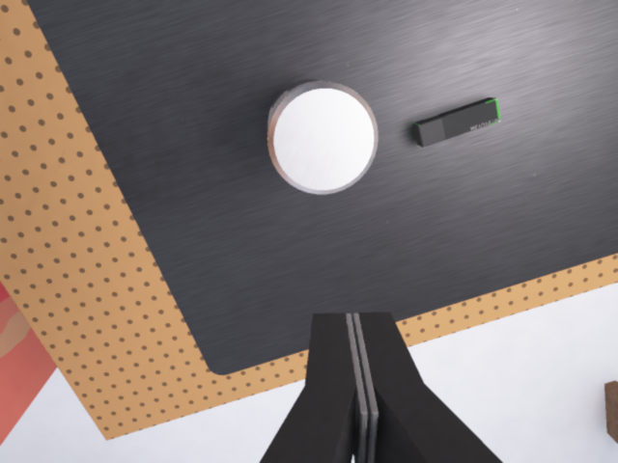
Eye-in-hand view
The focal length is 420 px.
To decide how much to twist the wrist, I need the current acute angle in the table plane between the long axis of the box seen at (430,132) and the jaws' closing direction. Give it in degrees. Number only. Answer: 17
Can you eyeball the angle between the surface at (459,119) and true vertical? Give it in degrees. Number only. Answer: 90
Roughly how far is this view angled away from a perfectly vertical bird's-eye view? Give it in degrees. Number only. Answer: 21
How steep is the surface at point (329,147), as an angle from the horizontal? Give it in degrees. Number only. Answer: 0
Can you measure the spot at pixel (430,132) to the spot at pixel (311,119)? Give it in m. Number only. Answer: 0.149
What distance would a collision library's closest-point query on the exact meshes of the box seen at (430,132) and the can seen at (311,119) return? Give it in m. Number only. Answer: 0.058
